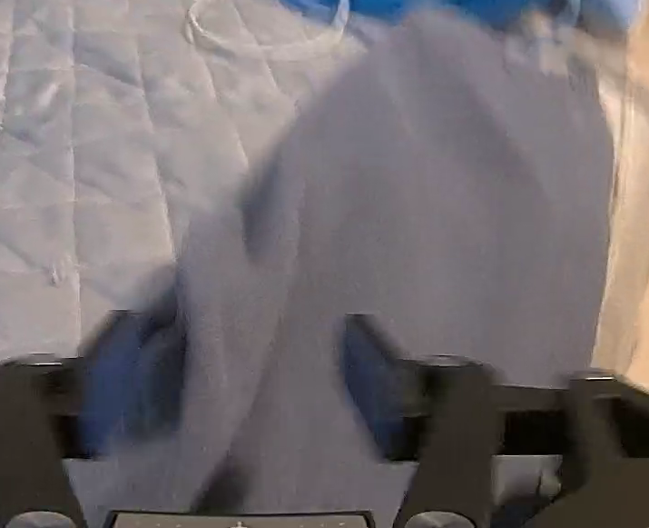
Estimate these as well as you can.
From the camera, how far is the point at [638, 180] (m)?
About 0.472 m.
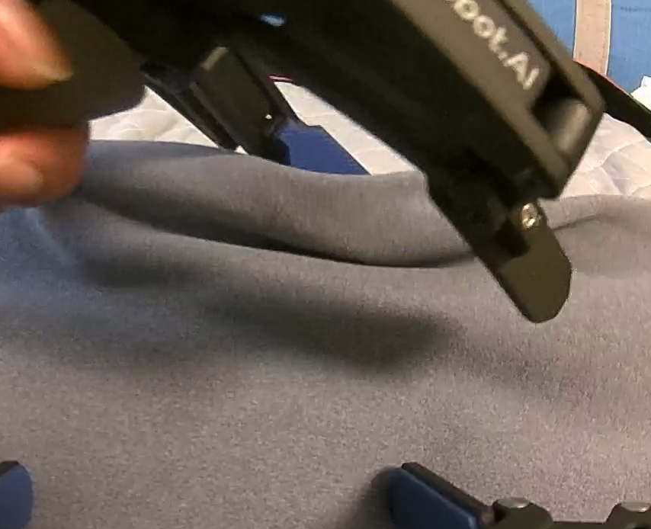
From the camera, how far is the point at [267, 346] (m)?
About 0.153 m.
